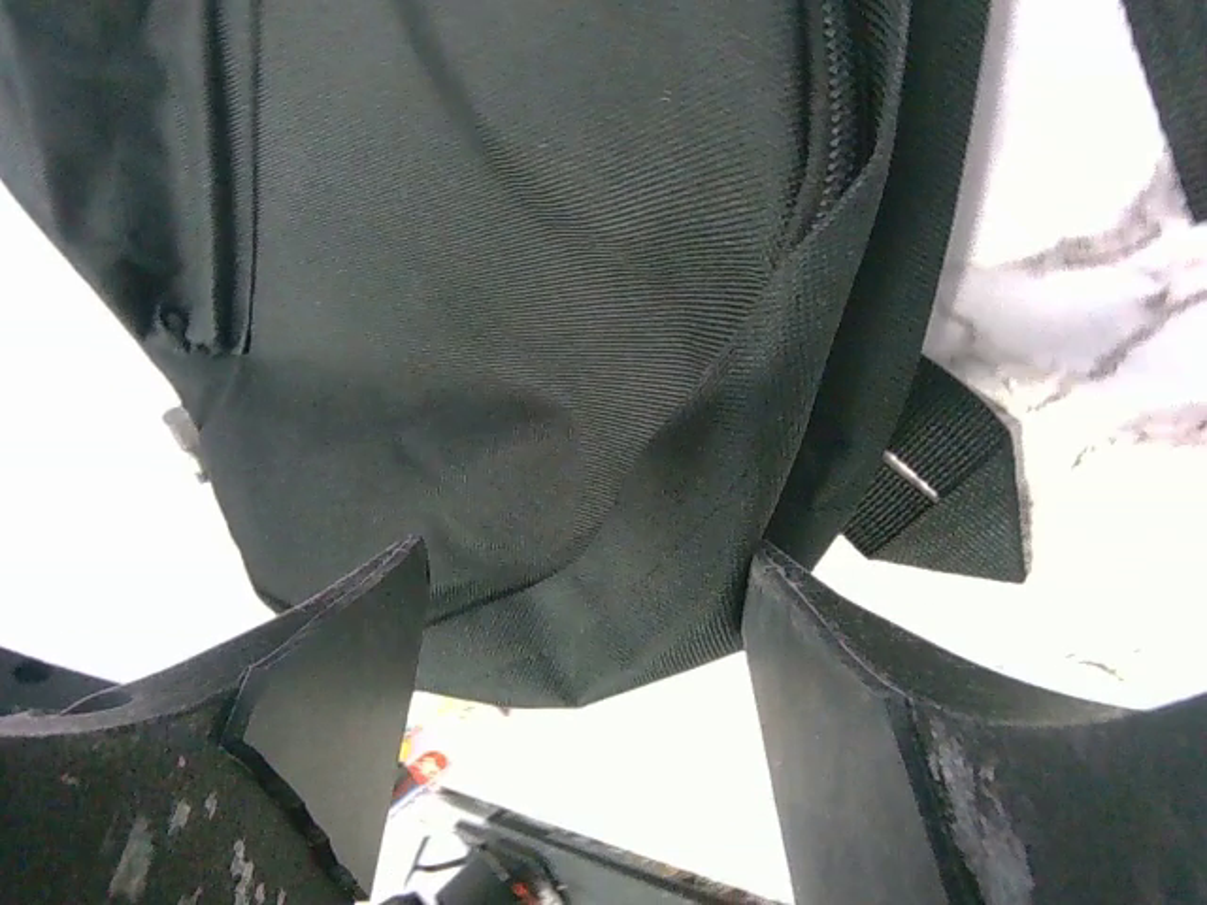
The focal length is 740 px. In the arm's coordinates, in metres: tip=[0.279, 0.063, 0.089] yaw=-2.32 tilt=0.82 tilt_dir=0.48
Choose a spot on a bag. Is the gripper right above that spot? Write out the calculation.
Bag: at (547, 287)
Where the gripper would land: (665, 497)
Offset right in the image: about -0.061 m
Offset up in the image: about 0.025 m
Image right, in the arm's axes = (cos(yaw), sin(yaw)) = (cos(-2.32), sin(-2.32)) = (-0.681, -0.732)
Image up, in the arm's axes = (-sin(yaw), cos(yaw)) = (0.732, -0.681)
Move = offset right * image right + offset up * image up = -0.061 * (-0.681, -0.732) + 0.025 * (0.732, -0.681) = (0.060, 0.028) m
Target = tip + move = (0.279, 0.063) + (0.060, 0.028) = (0.339, 0.091) m
Length of the move = sqrt(0.060^2 + 0.028^2) = 0.066 m
Lined up (within 0.02 m)? 0.066 >= 0.02, so no
